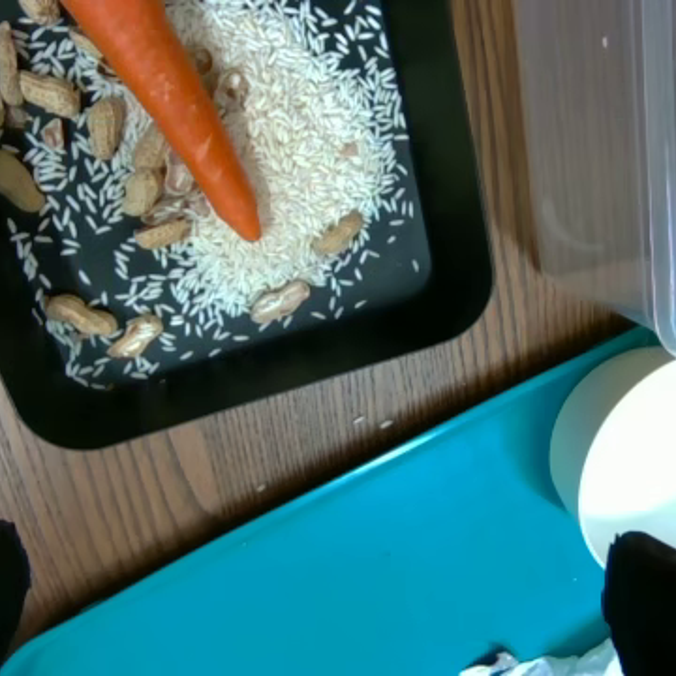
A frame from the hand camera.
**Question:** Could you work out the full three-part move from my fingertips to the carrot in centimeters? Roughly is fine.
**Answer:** 5 cm left, 6 cm up, 15 cm forward.

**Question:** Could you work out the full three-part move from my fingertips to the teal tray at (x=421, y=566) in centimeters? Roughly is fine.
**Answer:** 5 cm right, 17 cm down, 16 cm forward.

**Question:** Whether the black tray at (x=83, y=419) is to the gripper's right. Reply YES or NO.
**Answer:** NO.

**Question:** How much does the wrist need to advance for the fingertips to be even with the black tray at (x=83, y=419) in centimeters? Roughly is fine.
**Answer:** 13 cm.

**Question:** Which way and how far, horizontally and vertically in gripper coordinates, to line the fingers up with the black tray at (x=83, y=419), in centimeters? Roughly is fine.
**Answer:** 9 cm left, 6 cm down.

